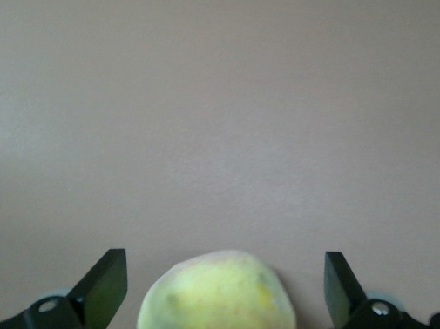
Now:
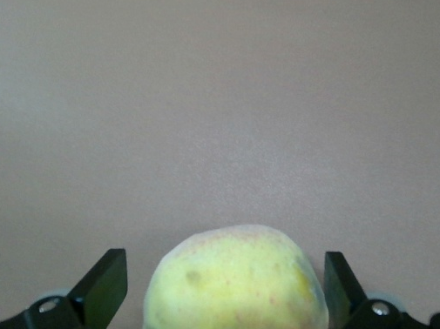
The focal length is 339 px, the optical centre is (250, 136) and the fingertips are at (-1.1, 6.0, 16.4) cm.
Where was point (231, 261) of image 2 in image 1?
[202, 282]
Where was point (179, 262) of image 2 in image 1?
[161, 288]
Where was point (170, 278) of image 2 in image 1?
[154, 302]
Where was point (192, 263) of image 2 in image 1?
[172, 287]
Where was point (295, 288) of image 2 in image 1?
[257, 300]
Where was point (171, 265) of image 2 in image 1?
[156, 290]
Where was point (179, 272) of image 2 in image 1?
[161, 296]
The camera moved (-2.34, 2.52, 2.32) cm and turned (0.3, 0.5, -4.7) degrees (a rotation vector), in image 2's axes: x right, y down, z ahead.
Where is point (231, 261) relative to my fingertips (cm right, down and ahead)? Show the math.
Match in image 1: (202, 282)
Lens distortion: small
Corrected for the turn = (202, 282) rotated by (-0.3, -0.5, 4.7) degrees = (187, 280)
Parallax in x = 187 - 231 = -44 px
Pixels from centre = 187 - 250 = -63 px
Depth = (focal length × move right - pixels from centre × move ahead) / parallax = (339 × (-2.34) - (-63) × 2.32) / (-44) = (-793.26 - (-146.16)) / (-44) = -647.1 / (-44) = 14.7 cm
Right of the camera = (x - centre x) × depth / focal length = (231 - 250) × 14.7 / 339 = -0.8 cm
Down from the camera = (y - centre y) × depth / focal length = (261 - 136) × 14.7 / 339 = 5.4 cm
From the fingertips = (right, down, depth) - fingertips = (-0.8, 5.4, 14.7) - (-1.1, 6.0, 16.4) = (0.3, -0.6, -1.7) cm
If I closed now, would that point be between the fingertips? yes
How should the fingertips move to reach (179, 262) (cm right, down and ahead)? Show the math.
Match in image 1: (161, 288)
Lens distortion: small
Corrected for the turn = (161, 288) rotated by (-0.3, -0.5, 4.7) degrees = (145, 283)
Parallax in x = 145 - 179 = -34 px
Pixels from centre = 145 - 250 = -105 px
Depth = (focal length × move right - pixels from centre × move ahead) / parallax = (339 × (-2.34) - (-105) × 2.32) / (-34) = (-793.26 - (-243.6)) / (-34) = -549.66 / (-34) = 16.2 cm
Right of the camera = (x - centre x) × depth / focal length = (179 - 250) × 16.2 / 339 = -3.4 cm
Down from the camera = (y - centre y) × depth / focal length = (262 - 136) × 16.2 / 339 = 6.0 cm
From the fingertips = (right, down, depth) - fingertips = (-3.4, 6.0, 16.2) - (-1.1, 6.0, 16.4) = (-2.3, 0.0, -0.2) cm
If I closed now, would that point be between the fingertips? maybe
